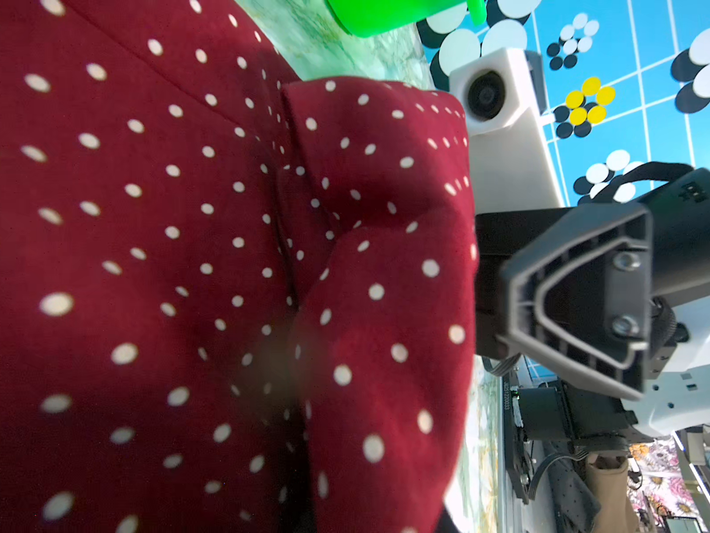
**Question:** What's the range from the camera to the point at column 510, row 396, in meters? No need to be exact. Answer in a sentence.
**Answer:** Seen from the camera, the point at column 510, row 396 lies at a depth of 0.44 meters.

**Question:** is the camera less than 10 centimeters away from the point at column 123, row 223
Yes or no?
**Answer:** yes

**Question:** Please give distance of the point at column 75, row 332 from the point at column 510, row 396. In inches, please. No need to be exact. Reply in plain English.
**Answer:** Straight-line distance, the point at column 75, row 332 to the point at column 510, row 396: 20 inches.

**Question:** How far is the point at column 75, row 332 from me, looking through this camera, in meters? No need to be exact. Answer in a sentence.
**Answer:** The point at column 75, row 332 appears at a camera distance of 0.06 meters.

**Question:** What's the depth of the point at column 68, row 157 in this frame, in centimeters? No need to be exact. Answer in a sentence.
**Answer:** Looking through the camera, the point at column 68, row 157 is about 6 centimeters away.

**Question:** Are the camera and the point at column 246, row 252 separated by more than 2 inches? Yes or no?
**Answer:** yes

